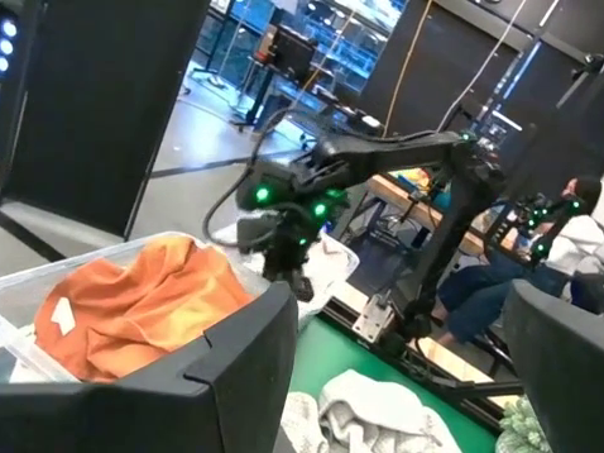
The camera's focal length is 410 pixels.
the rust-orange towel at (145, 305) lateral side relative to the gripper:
Left.
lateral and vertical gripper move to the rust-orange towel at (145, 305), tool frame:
Left 24.2 centimeters and down 16.7 centimeters.
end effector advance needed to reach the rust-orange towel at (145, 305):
28.5 centimeters.
